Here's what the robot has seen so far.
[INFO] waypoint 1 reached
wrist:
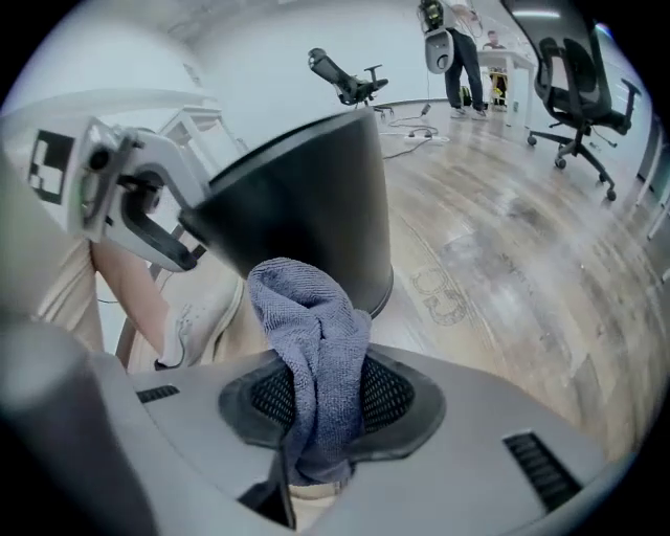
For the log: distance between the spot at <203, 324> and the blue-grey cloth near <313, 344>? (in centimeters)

34.6

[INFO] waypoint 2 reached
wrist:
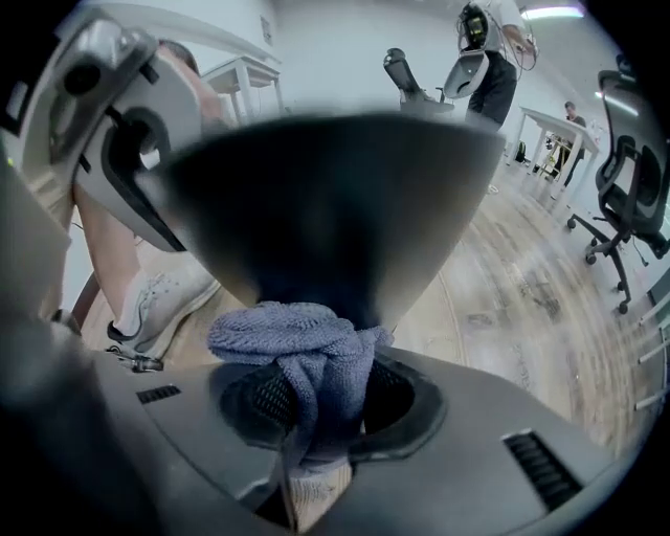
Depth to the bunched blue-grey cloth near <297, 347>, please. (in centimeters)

7.1

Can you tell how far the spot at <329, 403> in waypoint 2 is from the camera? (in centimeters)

6.6

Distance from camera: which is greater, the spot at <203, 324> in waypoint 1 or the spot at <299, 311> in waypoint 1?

spot at <203, 324> in waypoint 1

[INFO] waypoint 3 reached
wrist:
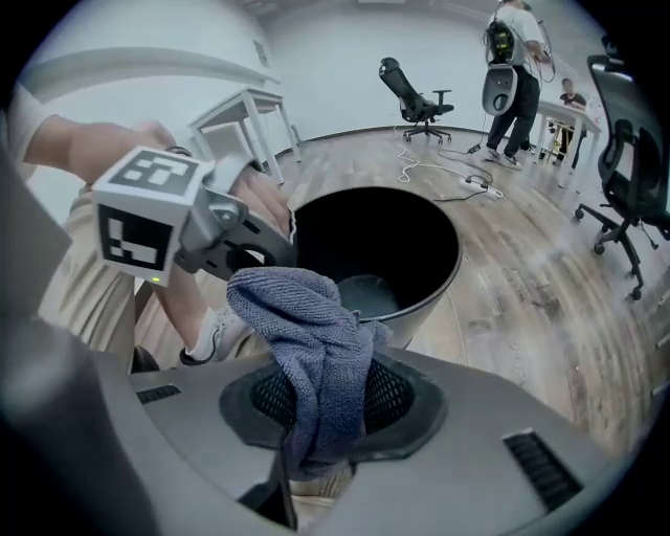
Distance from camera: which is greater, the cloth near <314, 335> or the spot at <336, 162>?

spot at <336, 162>

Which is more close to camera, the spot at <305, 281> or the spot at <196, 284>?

spot at <305, 281>

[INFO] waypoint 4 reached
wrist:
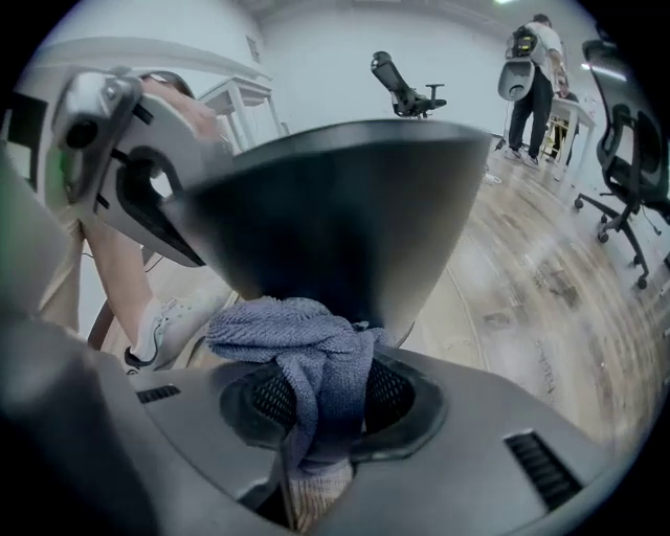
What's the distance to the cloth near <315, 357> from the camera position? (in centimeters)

7.1

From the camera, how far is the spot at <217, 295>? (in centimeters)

29.2

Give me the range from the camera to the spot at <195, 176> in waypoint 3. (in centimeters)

8.0

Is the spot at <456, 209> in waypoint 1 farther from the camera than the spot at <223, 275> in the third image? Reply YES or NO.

YES.

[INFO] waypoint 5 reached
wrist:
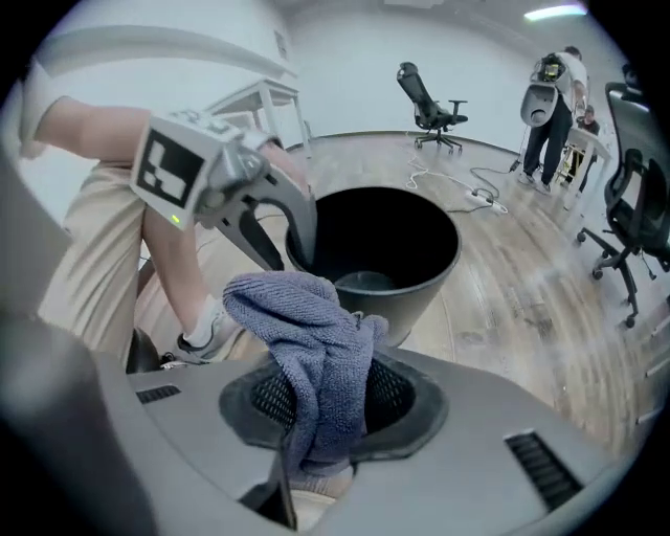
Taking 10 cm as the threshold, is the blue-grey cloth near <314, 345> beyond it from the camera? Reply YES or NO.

NO.

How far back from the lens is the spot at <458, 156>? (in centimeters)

132.3

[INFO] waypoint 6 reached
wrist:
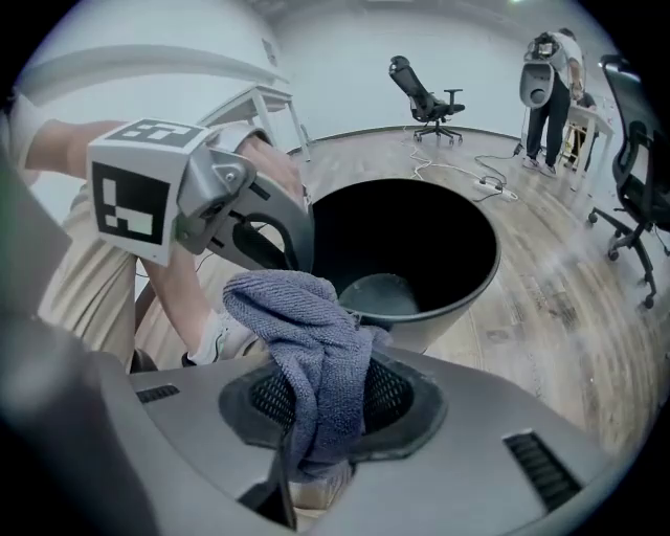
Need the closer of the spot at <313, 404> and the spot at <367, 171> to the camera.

spot at <313, 404>

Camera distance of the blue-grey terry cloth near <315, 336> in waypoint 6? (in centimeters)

7.5

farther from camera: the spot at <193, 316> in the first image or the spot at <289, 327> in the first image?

spot at <193, 316> in the first image

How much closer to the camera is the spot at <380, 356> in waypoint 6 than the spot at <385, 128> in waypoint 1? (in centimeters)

96.5

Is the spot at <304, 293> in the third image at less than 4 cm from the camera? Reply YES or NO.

NO.

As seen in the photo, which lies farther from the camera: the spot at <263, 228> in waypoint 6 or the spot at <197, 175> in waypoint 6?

spot at <263, 228> in waypoint 6

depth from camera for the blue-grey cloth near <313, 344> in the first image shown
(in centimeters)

7.7

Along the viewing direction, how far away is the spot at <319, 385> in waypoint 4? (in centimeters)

6.9

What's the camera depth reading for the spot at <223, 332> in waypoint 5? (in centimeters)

30.4

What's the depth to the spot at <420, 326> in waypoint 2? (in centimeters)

22.9

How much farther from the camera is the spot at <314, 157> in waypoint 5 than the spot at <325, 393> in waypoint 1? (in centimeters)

154.5

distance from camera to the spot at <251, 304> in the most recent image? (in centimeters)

7.7

